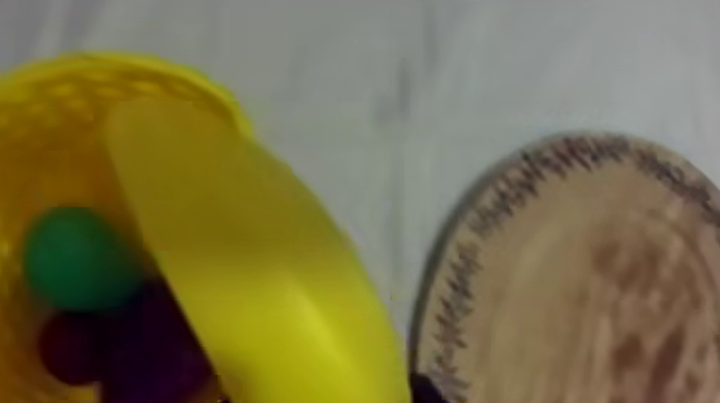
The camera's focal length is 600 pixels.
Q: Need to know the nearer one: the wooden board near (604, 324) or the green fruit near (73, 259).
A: the green fruit
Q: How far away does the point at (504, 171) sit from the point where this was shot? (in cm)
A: 44.9 centimetres
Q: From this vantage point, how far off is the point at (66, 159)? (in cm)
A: 36.7 centimetres
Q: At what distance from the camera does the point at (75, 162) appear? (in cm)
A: 37.0 centimetres
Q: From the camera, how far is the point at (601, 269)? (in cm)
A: 45.1 centimetres
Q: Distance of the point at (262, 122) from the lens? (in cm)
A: 43.4 centimetres
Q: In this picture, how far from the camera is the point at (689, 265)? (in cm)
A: 45.6 centimetres
